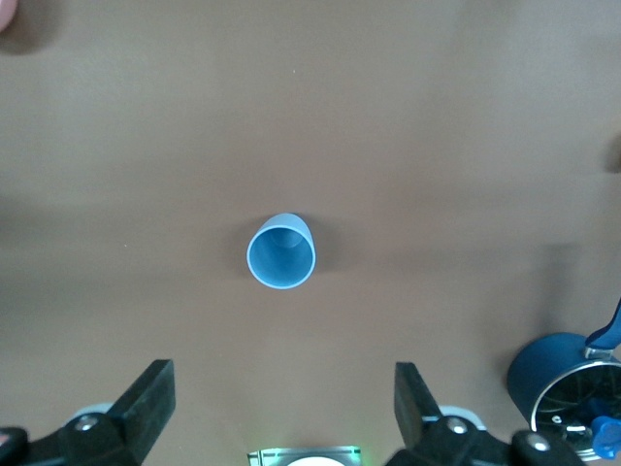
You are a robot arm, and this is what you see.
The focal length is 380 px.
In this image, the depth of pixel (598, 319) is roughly 57.3cm.
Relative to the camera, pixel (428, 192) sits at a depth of 51.3cm.
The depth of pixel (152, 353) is 58.9cm.
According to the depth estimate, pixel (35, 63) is 46.3cm from the camera.
